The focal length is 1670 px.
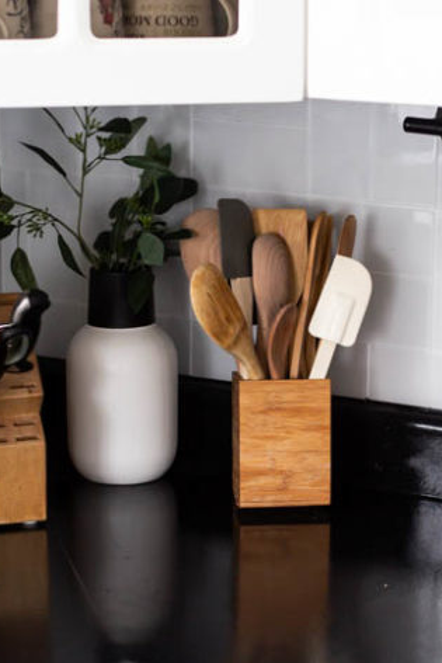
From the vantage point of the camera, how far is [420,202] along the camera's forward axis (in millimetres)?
1941

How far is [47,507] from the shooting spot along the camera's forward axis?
192cm

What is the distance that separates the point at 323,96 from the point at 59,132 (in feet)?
2.00

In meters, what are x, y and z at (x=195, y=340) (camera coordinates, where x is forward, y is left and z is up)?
(2.13, 0.03, -0.01)

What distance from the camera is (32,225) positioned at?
214 centimetres

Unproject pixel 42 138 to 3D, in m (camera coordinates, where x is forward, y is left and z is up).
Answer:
(2.18, 0.23, 0.25)

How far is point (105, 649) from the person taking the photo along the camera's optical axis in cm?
153

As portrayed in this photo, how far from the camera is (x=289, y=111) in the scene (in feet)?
6.61

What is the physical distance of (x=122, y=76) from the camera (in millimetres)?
1617

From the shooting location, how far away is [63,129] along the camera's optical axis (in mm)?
2149

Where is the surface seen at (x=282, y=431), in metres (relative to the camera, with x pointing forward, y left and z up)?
(1.89, -0.07, -0.11)

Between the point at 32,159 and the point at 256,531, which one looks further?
the point at 32,159

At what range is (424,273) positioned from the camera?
1.95 meters

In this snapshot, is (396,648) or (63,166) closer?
(396,648)

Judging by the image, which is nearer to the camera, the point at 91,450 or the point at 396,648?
the point at 396,648

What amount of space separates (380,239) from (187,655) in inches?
25.6

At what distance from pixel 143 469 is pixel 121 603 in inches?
15.0

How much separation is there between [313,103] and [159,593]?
25.6 inches

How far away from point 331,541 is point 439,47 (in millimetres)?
574

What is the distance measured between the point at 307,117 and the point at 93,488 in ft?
1.69

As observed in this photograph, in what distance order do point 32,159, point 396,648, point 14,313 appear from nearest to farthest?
point 396,648, point 14,313, point 32,159

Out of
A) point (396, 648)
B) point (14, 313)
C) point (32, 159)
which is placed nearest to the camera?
point (396, 648)

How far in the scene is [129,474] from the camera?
201 centimetres
